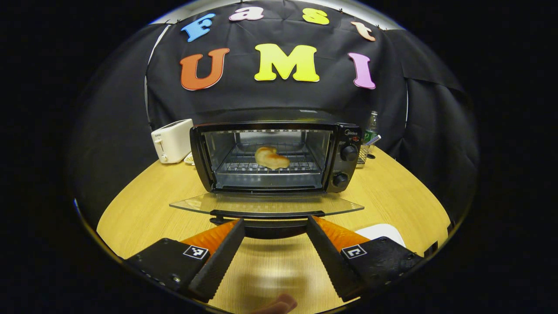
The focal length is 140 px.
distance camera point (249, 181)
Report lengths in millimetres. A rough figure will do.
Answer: The depth at point (249, 181) is 304mm.
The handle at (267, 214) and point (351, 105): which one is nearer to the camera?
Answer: Out of the handle at (267, 214) and point (351, 105), closest to the camera is the handle at (267, 214).
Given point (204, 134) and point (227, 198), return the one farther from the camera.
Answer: In terms of distance to the camera, between point (204, 134) and point (227, 198) the larger belongs to point (227, 198).
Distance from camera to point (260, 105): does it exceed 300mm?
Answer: Yes
